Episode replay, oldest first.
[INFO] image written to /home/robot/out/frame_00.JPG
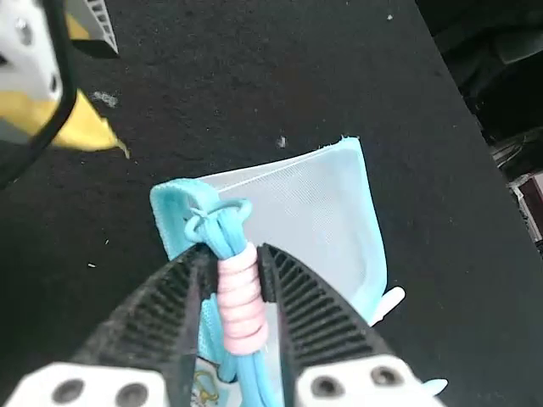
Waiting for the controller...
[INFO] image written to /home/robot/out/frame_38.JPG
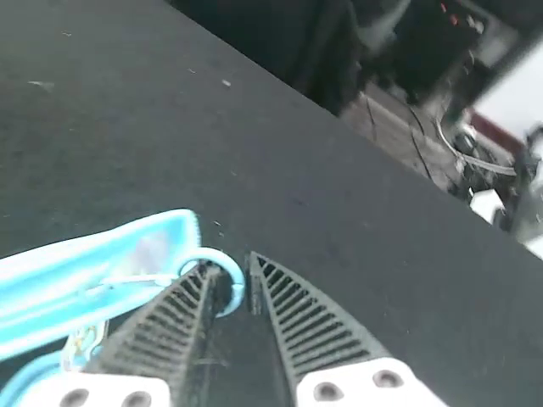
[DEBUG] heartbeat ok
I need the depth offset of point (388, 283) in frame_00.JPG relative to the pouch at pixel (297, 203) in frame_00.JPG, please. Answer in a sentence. The distance from the camera to point (388, 283) in frame_00.JPG minus the distance to the pouch at pixel (297, 203) in frame_00.JPG comes out to 0.052 m.
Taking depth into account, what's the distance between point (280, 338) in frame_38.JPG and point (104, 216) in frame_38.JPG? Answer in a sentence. The direct distance between point (280, 338) in frame_38.JPG and point (104, 216) in frame_38.JPG works out to 0.272 m.
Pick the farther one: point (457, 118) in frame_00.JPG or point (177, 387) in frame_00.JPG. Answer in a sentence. Between point (457, 118) in frame_00.JPG and point (177, 387) in frame_00.JPG, the object deeper in the scene is point (457, 118) in frame_00.JPG.
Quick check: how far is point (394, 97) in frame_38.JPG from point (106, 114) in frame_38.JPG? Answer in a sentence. Measured point to point, point (394, 97) in frame_38.JPG and point (106, 114) in frame_38.JPG are 1.414 m apart.
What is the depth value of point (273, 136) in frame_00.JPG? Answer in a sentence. From the lens, point (273, 136) in frame_00.JPG is about 0.321 m away.
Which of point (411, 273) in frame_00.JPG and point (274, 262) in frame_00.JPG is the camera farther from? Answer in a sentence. Of the pair point (411, 273) in frame_00.JPG and point (274, 262) in frame_00.JPG, the one farther out is point (411, 273) in frame_00.JPG.
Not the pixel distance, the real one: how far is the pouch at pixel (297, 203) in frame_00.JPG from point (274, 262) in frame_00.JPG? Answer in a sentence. distance from the pouch at pixel (297, 203) in frame_00.JPG to point (274, 262) in frame_00.JPG is roughly 0.161 m
